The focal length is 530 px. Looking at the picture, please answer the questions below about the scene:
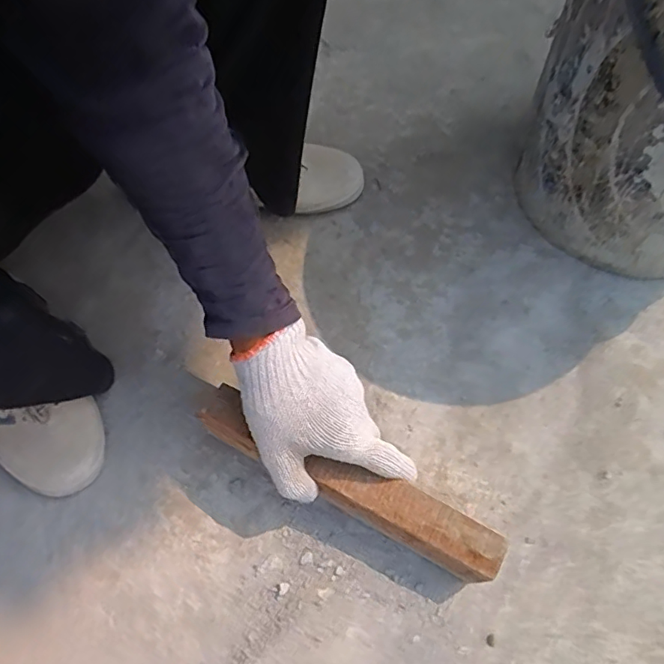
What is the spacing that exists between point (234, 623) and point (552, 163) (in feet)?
1.683

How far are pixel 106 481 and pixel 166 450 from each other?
5.9 cm

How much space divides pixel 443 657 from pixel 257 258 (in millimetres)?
345

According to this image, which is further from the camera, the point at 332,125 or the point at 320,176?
the point at 332,125

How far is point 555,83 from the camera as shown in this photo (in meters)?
0.489

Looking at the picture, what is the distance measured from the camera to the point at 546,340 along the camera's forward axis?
53.7cm

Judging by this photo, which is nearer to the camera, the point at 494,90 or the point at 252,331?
the point at 252,331

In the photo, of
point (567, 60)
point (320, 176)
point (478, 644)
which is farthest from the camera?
point (320, 176)

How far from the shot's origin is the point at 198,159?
326mm

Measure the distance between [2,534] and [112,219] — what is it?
1.118 ft

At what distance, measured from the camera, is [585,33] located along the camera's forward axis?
1.411ft

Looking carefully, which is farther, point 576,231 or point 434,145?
point 434,145

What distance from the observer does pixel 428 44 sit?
0.733 metres

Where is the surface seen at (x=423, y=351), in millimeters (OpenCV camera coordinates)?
(93, 20, 536)

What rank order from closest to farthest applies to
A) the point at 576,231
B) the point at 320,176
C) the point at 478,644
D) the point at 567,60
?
the point at 478,644 < the point at 567,60 < the point at 576,231 < the point at 320,176

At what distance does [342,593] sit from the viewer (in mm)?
437

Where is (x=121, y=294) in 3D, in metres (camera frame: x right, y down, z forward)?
(-0.227, -0.041, 0.579)

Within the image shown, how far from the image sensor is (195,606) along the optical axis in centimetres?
44.2

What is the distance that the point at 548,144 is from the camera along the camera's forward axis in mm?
525

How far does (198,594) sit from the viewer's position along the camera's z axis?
446 millimetres

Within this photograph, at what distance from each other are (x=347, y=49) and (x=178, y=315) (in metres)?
0.460

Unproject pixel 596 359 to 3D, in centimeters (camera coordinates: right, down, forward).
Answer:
(26.3, 2.7, 52.5)

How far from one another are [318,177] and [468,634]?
0.474 metres
